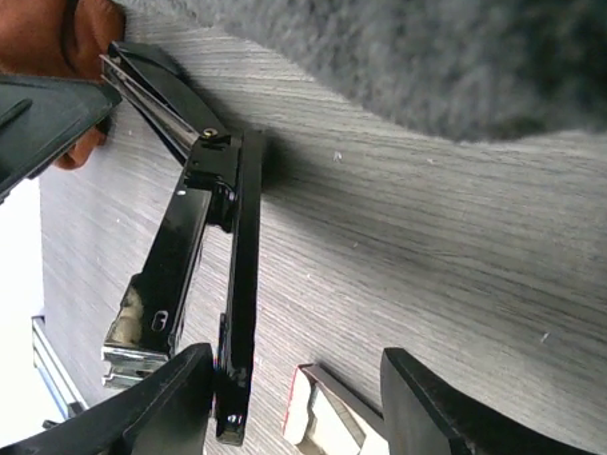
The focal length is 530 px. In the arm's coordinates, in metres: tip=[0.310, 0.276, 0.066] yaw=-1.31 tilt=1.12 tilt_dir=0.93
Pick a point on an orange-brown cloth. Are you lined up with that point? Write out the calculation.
Orange-brown cloth: pixel (30, 22)
Where the gripper would land if it went straight down: (294, 358)
Offset right in the picture ≈ -0.266 m
Offset up in the picture ≈ 0.178 m
Picture right, in the arm's axes = (cos(yaw), sin(yaw)) = (cos(-1.31), sin(-1.31)) = (0.258, -0.966)
Picture up, in the arm's axes = (-sin(yaw), cos(yaw)) = (0.966, 0.258)
Move = offset right * picture right + offset up * picture up = -0.266 * (0.258, -0.966) + 0.178 * (0.966, 0.258) = (0.103, 0.303) m
New position = tip + move = (0.310, 0.276) + (0.103, 0.303) = (0.413, 0.579) m
Length of the move = sqrt(0.103^2 + 0.303^2) = 0.320 m
Lined up (within 0.02 m)? 0.320 >= 0.02, so no
